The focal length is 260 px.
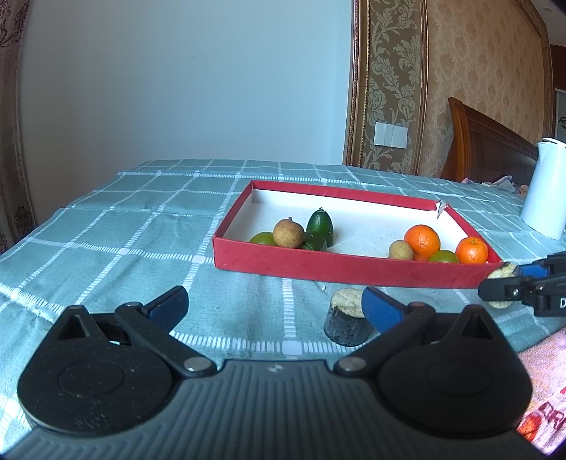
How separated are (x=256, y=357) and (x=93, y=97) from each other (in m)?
0.932

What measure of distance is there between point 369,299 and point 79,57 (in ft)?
3.418

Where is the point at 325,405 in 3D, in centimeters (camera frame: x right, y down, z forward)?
(1.1, 3.8, 4.6)

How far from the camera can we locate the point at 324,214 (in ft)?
0.921

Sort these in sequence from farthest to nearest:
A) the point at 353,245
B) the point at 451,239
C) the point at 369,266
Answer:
the point at 451,239
the point at 353,245
the point at 369,266

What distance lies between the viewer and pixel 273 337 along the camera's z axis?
0.173 meters

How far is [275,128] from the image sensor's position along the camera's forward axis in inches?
33.99

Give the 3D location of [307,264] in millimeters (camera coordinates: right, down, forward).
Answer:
(28, 34, 224)

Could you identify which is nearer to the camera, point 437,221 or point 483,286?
point 483,286

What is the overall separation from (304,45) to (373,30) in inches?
11.05

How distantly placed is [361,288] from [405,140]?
37.25 inches

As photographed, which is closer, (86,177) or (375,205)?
(375,205)

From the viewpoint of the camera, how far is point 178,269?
23.8 centimetres

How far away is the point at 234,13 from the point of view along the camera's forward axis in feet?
2.182

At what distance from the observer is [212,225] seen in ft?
1.084

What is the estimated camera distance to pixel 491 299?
142mm

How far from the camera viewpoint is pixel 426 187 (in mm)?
592
